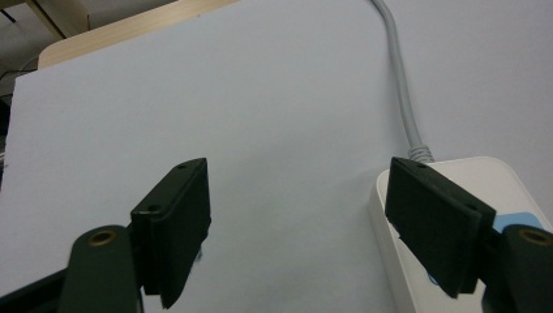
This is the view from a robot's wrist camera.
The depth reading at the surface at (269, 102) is 22.4 centimeters.
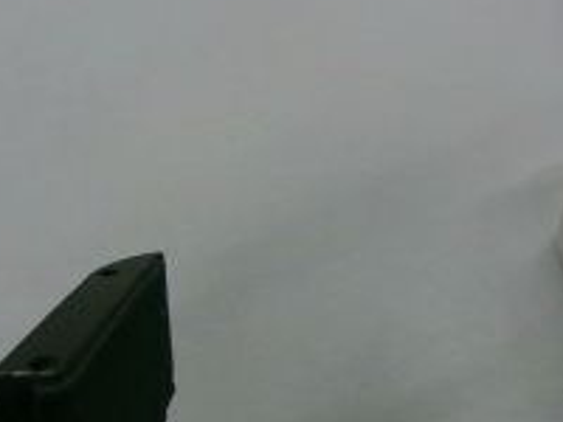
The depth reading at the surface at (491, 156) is 16.4 centimeters.
